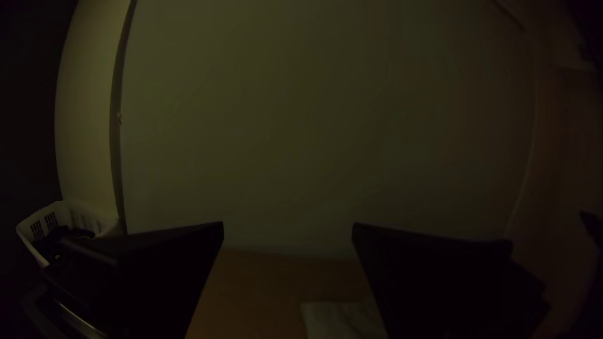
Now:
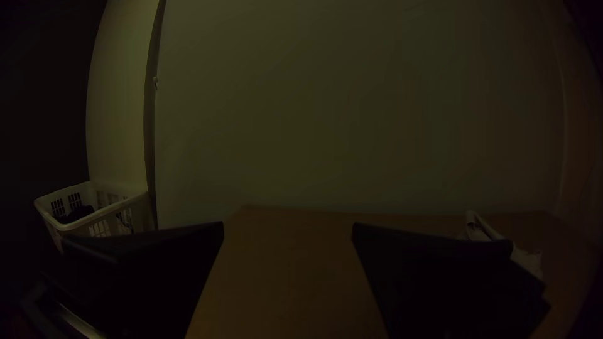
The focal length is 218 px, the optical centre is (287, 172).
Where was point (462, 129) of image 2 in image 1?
[407, 193]
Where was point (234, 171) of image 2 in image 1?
[196, 219]
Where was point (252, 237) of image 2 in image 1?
[214, 288]
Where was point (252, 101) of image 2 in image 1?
[210, 161]
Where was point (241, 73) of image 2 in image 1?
[200, 131]
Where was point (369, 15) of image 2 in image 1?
[335, 78]
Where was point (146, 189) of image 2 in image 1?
[117, 216]
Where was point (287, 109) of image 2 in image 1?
[242, 173]
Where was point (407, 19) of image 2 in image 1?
[375, 83]
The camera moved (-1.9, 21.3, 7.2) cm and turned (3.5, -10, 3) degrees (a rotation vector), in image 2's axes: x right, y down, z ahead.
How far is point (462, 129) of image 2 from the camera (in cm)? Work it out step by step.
Same point in image 1: (407, 193)
Lens distortion: too large to triangulate
Estimated depth ≈ 48.0 cm
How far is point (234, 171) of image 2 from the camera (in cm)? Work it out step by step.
Same point in image 1: (196, 219)
Lens distortion: too large to triangulate
Estimated depth ≈ 62.4 cm
